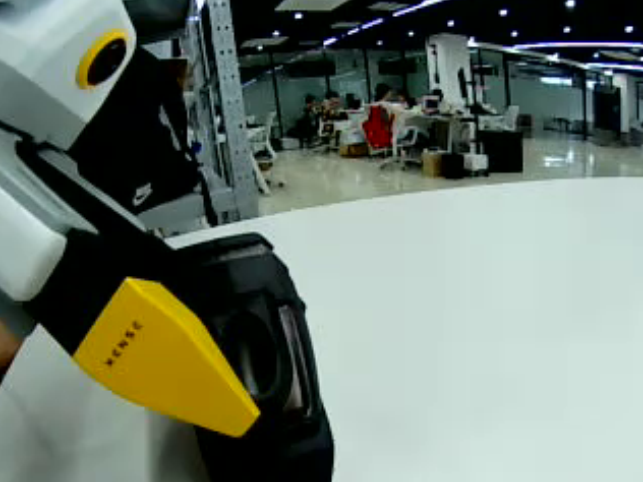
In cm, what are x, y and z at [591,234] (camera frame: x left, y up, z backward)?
(-29.0, 2.0, -40.1)

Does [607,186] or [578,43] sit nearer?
[607,186]

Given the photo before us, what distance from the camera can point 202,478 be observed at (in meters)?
0.15

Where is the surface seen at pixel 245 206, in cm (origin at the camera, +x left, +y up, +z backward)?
(16.8, 7.9, -94.9)

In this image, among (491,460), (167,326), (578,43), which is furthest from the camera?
(578,43)

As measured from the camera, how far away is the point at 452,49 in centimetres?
574.9

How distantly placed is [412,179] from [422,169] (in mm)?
605

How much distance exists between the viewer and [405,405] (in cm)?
18.2

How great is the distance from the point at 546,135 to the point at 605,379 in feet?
21.75

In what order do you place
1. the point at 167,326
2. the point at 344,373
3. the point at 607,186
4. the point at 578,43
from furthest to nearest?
the point at 578,43, the point at 607,186, the point at 344,373, the point at 167,326

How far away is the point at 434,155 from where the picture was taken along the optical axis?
4.45 metres

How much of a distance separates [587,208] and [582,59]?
282.47 inches

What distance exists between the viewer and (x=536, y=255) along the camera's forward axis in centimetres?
35.2

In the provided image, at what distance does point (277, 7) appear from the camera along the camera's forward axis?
5.33 meters

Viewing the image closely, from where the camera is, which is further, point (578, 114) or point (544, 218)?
point (578, 114)

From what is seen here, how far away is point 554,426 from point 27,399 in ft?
0.93

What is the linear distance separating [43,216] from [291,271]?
27.0cm

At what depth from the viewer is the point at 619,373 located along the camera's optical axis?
0.18 metres

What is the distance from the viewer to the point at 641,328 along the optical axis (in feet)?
0.73

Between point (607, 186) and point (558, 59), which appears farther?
point (558, 59)

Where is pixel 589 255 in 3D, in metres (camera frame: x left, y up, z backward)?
(-0.249, -0.001, -0.346)

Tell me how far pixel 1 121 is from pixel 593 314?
0.33 metres

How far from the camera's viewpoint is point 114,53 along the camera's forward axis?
14.7 cm
